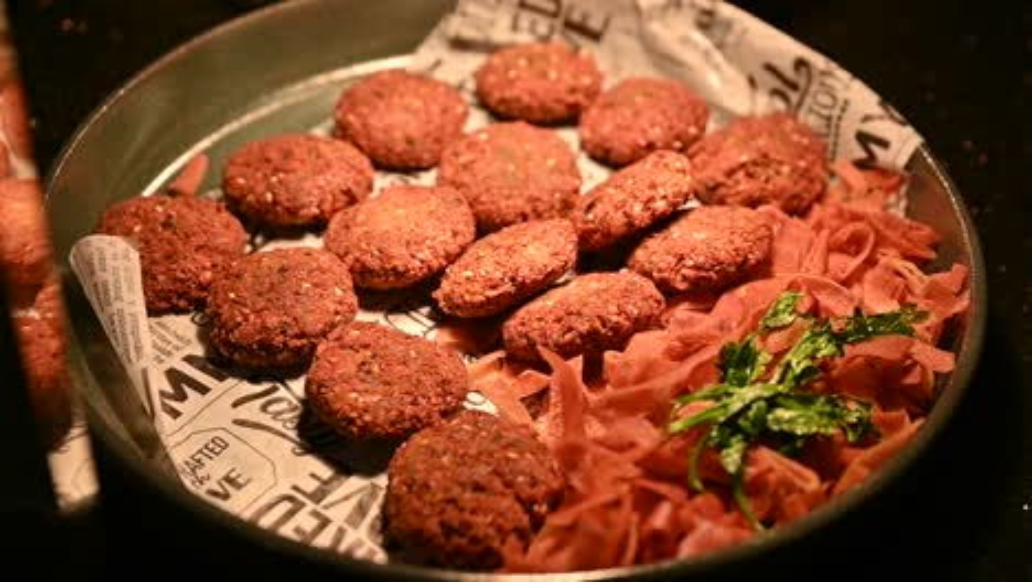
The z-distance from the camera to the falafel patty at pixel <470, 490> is 57.4cm.
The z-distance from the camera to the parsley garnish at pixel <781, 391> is 59.0cm.
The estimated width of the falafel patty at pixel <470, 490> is 5.2cm.
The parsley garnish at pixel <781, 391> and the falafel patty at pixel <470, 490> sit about 9.9cm from each other.
